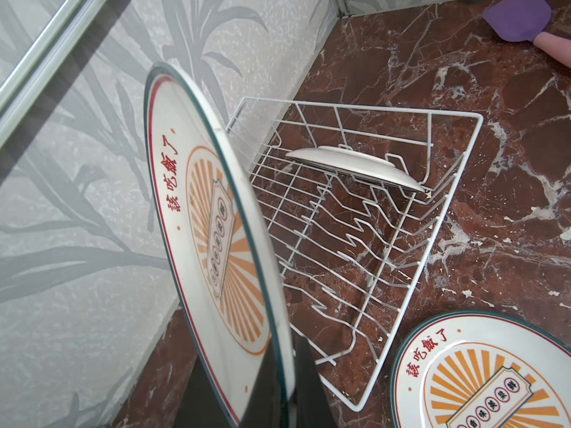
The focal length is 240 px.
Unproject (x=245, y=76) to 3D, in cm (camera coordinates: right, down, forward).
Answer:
(-9.5, -30.8, 57.5)

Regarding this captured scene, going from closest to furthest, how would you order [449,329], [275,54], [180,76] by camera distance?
[180,76] → [449,329] → [275,54]

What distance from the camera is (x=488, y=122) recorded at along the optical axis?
372 millimetres

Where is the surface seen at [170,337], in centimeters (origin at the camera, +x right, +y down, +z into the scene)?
(-26.3, 26.4, 55.8)

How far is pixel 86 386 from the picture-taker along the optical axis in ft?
1.736

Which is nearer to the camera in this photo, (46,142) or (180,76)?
(180,76)

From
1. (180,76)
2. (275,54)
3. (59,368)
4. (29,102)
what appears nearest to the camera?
(180,76)

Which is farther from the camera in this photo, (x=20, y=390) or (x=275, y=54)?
(x=275, y=54)

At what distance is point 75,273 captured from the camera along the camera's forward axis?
45.5cm

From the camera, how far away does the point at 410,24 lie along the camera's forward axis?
1.722 ft

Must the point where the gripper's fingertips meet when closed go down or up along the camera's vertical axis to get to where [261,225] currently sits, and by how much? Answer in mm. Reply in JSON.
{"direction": "up", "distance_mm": 47}

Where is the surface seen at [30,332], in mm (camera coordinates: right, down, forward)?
(-448, 195, 434)

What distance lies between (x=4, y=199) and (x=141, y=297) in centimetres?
29.0

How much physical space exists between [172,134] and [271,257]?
0.119 meters

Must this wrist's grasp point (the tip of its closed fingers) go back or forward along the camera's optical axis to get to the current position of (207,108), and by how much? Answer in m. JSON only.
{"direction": "back", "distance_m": 0.020}

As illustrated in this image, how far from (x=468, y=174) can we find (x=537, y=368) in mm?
237

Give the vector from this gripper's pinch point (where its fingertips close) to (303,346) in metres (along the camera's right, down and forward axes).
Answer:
(0.005, -0.006, -0.008)

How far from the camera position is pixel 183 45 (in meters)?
0.468

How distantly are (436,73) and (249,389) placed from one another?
1.823ft

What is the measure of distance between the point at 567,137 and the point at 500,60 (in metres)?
0.168

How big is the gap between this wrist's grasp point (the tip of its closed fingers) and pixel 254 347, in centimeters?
4.8

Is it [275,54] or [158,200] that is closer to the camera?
[158,200]

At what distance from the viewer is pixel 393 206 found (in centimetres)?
39.8

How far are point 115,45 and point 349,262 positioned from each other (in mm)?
511

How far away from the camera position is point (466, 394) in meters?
0.269

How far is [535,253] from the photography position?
0.290 meters

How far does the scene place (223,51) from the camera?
1.719 ft
